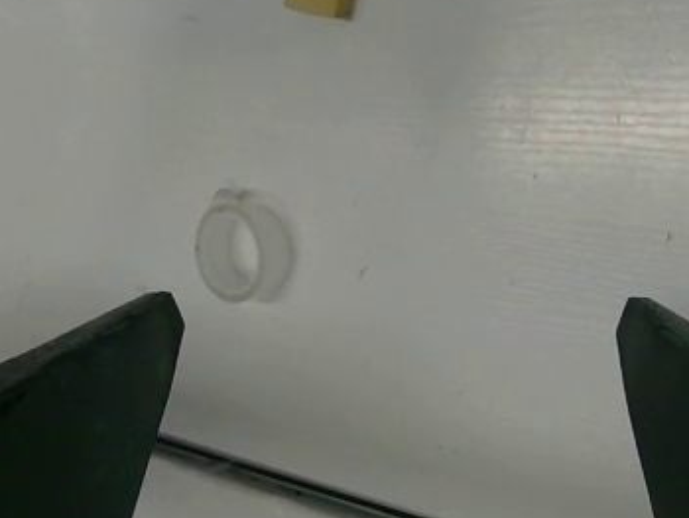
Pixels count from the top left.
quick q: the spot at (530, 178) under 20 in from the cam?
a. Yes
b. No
a
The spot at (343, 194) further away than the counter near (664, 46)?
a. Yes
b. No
a
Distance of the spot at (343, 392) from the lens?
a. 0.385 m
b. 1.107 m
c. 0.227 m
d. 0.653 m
a
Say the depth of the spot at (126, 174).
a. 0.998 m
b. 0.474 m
b
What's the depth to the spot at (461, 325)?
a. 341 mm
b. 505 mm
a
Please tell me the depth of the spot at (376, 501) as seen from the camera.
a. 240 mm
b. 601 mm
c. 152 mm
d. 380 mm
d
